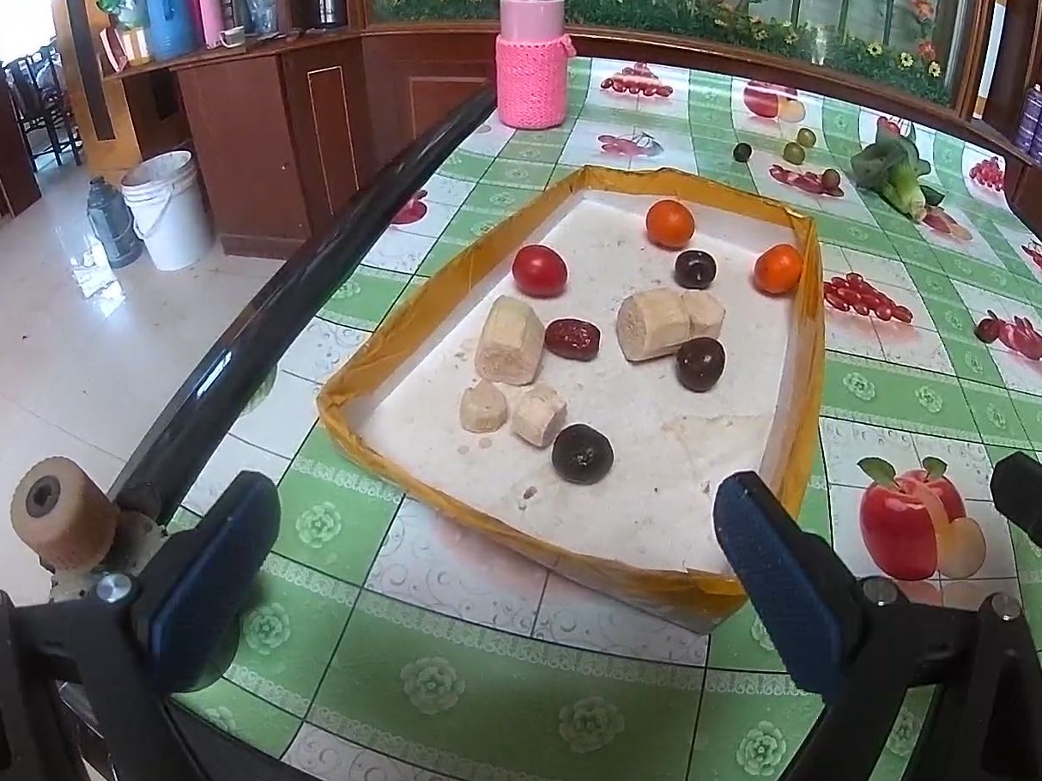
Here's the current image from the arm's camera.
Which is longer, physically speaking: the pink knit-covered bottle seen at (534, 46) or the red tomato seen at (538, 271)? The pink knit-covered bottle
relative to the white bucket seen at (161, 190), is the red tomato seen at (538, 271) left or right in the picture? Right
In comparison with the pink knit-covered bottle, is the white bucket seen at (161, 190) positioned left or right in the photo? Left
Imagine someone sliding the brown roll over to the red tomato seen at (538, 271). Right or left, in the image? Right
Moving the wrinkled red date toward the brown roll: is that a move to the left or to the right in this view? Left
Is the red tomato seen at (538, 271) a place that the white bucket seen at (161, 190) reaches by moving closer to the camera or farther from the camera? Closer
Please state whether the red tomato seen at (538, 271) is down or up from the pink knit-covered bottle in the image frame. Down
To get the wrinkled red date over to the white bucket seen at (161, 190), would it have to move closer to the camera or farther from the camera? Farther
